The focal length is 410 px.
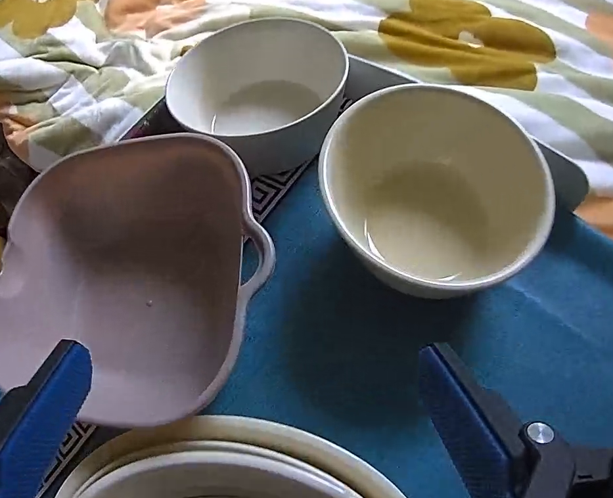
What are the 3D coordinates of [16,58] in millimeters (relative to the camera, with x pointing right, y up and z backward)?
(-535, 362, -552)

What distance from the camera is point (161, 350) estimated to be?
0.670 ft

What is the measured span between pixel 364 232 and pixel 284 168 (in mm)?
64

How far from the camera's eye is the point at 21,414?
0.216ft

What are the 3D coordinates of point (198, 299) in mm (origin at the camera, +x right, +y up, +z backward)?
(-59, -28, -214)

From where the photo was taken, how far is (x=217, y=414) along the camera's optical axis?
19.0 centimetres

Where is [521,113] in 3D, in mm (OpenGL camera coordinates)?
(274, 163, -434)

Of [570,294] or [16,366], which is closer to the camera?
[16,366]

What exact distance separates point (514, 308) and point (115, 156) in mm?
231

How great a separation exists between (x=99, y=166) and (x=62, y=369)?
0.151 meters

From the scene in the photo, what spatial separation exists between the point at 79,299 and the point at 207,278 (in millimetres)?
84

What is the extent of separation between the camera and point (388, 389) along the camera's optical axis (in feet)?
0.619

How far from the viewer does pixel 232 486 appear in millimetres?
148

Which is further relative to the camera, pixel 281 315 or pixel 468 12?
pixel 468 12

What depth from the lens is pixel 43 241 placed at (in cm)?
20.1

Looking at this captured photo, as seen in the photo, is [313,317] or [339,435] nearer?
[339,435]

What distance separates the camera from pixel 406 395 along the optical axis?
0.612 ft

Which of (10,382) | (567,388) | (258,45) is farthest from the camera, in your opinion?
(258,45)

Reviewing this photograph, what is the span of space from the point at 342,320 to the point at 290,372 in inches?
1.48

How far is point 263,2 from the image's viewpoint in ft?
1.992

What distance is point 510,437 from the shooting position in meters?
0.071

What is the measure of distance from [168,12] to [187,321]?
0.695 meters

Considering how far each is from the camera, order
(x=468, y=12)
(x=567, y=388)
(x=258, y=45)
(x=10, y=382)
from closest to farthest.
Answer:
(x=10, y=382), (x=567, y=388), (x=258, y=45), (x=468, y=12)
